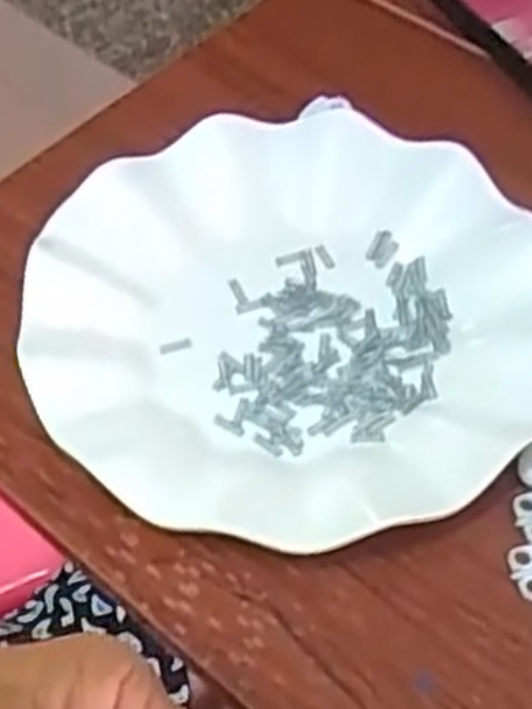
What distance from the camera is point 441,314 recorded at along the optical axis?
401mm

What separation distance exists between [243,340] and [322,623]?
0.368ft

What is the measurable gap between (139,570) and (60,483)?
0.046 metres

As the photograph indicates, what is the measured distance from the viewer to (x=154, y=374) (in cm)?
38.8

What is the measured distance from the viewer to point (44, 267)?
0.398 meters

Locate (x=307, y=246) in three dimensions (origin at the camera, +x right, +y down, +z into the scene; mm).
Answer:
(16, -42, 425)

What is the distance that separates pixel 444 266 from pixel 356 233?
0.038 m

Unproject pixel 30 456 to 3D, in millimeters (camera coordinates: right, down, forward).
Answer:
(-82, 35, 374)

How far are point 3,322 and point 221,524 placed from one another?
0.129m

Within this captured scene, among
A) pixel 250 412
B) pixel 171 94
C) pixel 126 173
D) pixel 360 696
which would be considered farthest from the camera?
pixel 171 94

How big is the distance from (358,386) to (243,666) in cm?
11.0

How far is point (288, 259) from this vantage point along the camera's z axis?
1.381 feet

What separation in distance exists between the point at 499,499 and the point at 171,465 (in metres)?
0.109

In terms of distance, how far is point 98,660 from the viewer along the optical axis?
23.3cm

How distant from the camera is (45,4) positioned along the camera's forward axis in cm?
139.9

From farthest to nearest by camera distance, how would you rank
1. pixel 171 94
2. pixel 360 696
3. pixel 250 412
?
pixel 171 94, pixel 250 412, pixel 360 696

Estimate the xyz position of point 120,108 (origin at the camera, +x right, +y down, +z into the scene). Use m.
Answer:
(-0.065, -0.109, 0.491)

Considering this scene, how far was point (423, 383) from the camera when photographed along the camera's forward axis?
384 mm

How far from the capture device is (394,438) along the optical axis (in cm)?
37.0

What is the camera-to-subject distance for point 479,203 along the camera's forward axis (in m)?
0.418

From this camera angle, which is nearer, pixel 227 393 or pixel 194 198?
pixel 227 393

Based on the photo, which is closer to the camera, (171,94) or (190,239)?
(190,239)

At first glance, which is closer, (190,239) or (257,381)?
(257,381)
